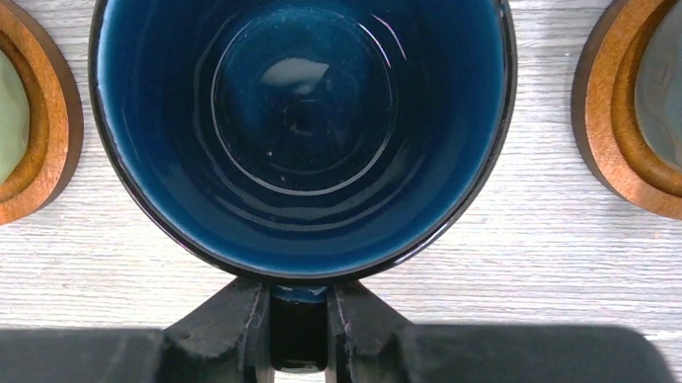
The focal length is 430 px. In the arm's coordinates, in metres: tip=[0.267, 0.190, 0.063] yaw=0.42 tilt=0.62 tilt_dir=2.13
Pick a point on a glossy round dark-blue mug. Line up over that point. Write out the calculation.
Glossy round dark-blue mug: pixel (303, 84)
Where the gripper would land: (300, 259)
Error right in the image ~ 0.000 m
Error up in the image ~ 0.059 m
Image right, in the arm's axes = (cos(yaw), sin(yaw)) = (cos(0.42), sin(0.42)) = (0.913, 0.408)
Image up, in the arm's axes = (-sin(yaw), cos(yaw)) = (-0.408, 0.913)
Move = error right * image right + error up * image up = 0.000 * (0.913, 0.408) + 0.059 * (-0.408, 0.913) = (-0.024, 0.054) m
Goal = tip + move = (0.267, 0.190) + (-0.024, 0.054) = (0.243, 0.244) m
Length of the move = sqrt((-0.024)**2 + 0.054**2) = 0.059 m
Lined up to begin with (within 0.02 m)? 0.059 >= 0.02, so no
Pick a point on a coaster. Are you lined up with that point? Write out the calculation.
Coaster: pixel (33, 187)
Where the gripper would land: (300, 259)
Error right in the image ~ -0.128 m
Error up in the image ~ 0.015 m
Image right, in the arm's axes = (cos(yaw), sin(yaw)) = (cos(0.42), sin(0.42)) = (0.913, 0.408)
Image up, in the arm's axes = (-sin(yaw), cos(yaw)) = (-0.408, 0.913)
Move = error right * image right + error up * image up = -0.128 * (0.913, 0.408) + 0.015 * (-0.408, 0.913) = (-0.123, -0.039) m
Goal = tip + move = (0.267, 0.190) + (-0.123, -0.039) = (0.144, 0.151) m
Length of the move = sqrt((-0.123)**2 + (-0.039)**2) = 0.129 m
Lined up (within 0.02 m)? 0.129 >= 0.02, so no
